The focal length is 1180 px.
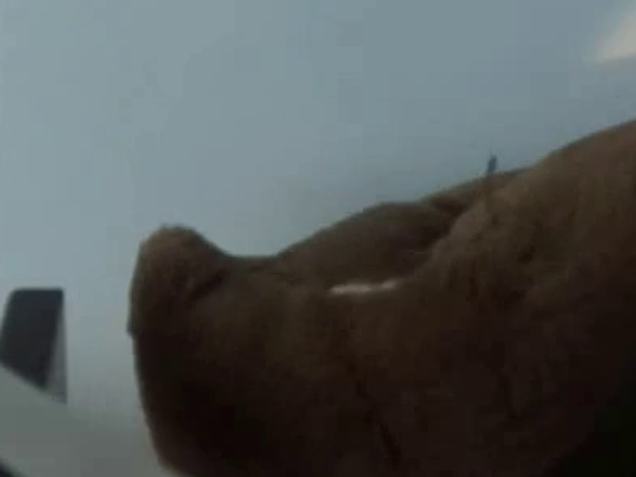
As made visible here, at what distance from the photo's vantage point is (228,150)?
0.185m

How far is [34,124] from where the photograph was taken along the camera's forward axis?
0.181 meters

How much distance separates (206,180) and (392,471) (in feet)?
0.201

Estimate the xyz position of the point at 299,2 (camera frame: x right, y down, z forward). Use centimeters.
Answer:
(-0.3, -3.5, 17.6)

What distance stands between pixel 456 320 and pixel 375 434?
1.7cm

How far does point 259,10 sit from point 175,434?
0.217 feet

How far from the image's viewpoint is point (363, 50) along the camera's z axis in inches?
7.08

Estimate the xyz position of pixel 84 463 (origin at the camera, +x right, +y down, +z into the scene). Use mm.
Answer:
(-21, 20, 104)

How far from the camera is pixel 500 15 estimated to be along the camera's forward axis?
179 millimetres

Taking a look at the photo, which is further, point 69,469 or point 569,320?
point 569,320

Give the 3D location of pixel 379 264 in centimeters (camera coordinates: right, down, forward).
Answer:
(0.8, 0.3, 15.8)

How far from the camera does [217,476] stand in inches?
5.82

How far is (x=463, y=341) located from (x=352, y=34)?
56 millimetres

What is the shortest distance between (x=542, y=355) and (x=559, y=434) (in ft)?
0.034

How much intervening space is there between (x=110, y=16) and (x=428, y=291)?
6.6 cm

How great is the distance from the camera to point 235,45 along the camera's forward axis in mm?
178

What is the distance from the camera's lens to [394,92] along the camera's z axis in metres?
0.183

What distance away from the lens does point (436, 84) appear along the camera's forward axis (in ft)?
0.600

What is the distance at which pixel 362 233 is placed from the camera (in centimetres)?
16.5
